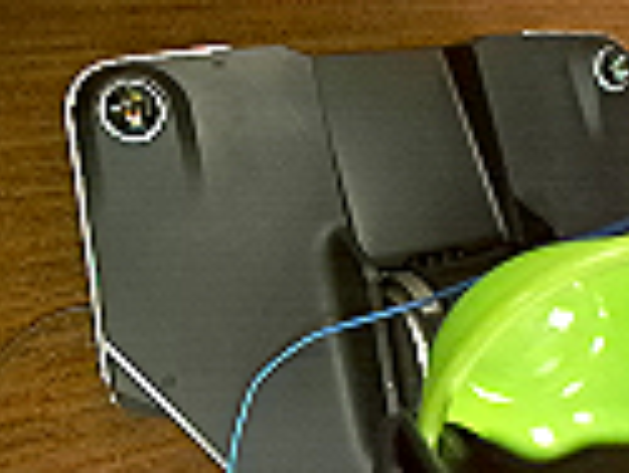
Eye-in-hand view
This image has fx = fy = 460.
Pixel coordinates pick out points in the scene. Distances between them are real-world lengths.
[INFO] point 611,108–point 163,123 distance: 0.512 m
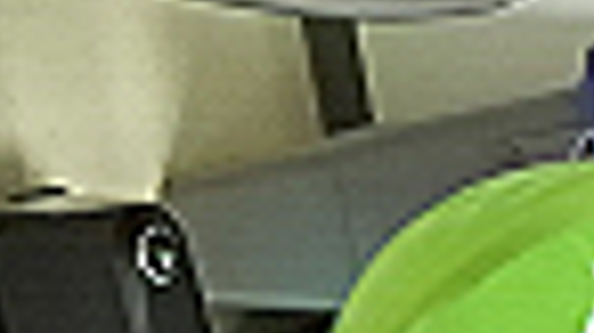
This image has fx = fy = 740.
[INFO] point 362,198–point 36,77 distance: 0.469 m
